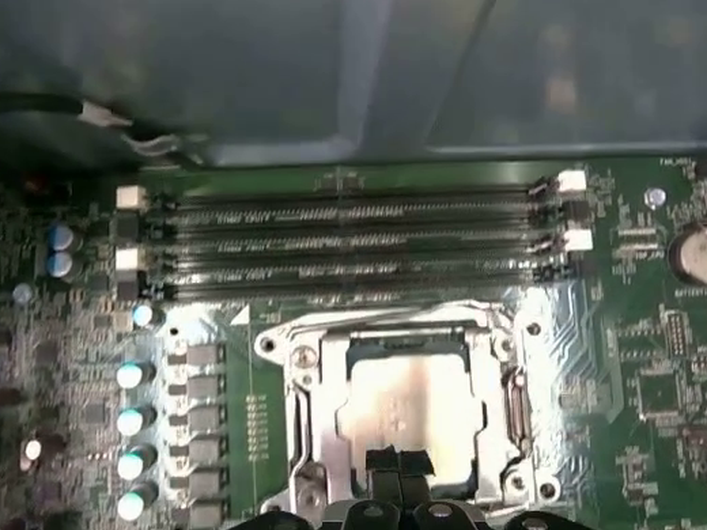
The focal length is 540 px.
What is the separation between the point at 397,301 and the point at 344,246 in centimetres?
2.7

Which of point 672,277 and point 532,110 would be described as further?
point 672,277

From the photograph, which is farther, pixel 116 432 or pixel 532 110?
pixel 116 432

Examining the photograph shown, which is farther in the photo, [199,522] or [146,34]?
[199,522]

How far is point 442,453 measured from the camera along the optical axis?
18.0 centimetres

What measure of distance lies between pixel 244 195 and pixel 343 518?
4.75 inches

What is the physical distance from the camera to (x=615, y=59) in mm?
132

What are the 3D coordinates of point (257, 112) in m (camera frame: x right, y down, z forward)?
(-0.028, -0.045, 0.159)

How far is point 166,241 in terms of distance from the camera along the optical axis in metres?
0.19

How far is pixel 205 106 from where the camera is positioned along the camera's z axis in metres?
0.15

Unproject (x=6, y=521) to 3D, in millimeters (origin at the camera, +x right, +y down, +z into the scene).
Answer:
(-112, 83, 174)

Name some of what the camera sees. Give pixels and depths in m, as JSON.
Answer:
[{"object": "cpu", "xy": [409, 404], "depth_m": 0.181}, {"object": "green motherboard", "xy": [692, 385], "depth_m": 0.194}]

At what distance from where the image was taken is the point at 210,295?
0.19 metres

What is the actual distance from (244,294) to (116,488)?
7.8cm

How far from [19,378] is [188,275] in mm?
67

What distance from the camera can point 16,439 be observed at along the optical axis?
0.18 metres

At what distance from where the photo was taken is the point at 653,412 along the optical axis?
7.58 inches

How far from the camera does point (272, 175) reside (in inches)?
7.73
